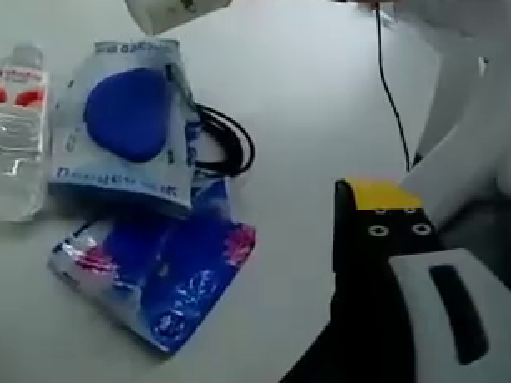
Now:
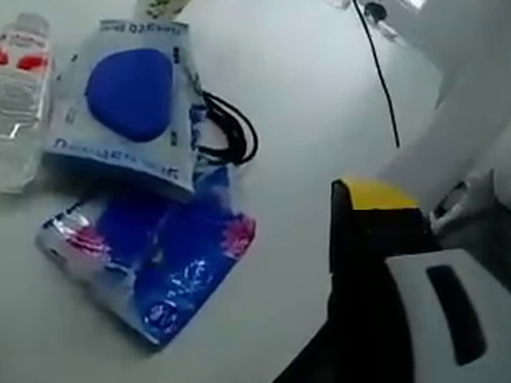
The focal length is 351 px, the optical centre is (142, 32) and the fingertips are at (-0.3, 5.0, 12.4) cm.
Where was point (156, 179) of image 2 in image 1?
[155, 199]
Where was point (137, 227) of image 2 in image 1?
[141, 245]
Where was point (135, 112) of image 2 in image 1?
[132, 133]
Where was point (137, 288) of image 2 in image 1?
[144, 302]
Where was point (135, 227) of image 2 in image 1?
[139, 245]
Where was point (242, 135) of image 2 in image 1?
[238, 145]
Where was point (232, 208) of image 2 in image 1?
[231, 219]
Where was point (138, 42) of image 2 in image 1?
[131, 62]
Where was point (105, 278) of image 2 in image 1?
[114, 295]
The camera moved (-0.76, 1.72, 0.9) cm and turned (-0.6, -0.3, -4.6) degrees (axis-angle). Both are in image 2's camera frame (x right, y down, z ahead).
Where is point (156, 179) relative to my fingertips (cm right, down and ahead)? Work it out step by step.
Same point in image 1: (155, 199)
Lens distortion: too large to triangulate
Estimated depth ≈ 21.4 cm
Right of the camera ≈ 0.9 cm
Down from the camera ≈ 9.5 cm
From the fingertips = (right, down, depth) - fingertips = (0.9, 9.5, 21.4) - (-0.3, 5.0, 12.4) = (1.2, 4.5, 9.0) cm
If I closed now, would that point be between the fingertips? no
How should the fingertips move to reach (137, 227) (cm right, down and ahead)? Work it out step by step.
Same point in image 1: (141, 245)
Lens distortion: too large to triangulate
Estimated depth ≈ 19.2 cm
Right of the camera ≈ -0.3 cm
Down from the camera ≈ 11.9 cm
From the fingertips = (right, down, depth) - fingertips = (-0.3, 11.9, 19.2) - (-0.3, 5.0, 12.4) = (0.0, 6.9, 6.8) cm
If I closed now, would that point be between the fingertips? no
